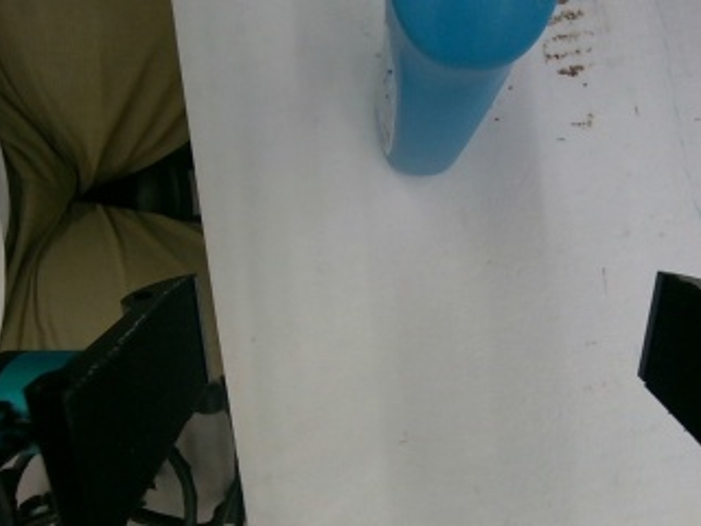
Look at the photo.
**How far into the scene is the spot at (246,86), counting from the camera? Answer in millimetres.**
about 294mm

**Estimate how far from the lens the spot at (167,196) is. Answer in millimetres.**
about 535mm

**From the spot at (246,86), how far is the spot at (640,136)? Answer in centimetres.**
about 24.5cm

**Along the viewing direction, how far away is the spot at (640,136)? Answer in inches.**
about 11.2in

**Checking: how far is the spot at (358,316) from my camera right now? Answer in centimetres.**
about 28.6cm

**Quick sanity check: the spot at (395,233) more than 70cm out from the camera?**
no

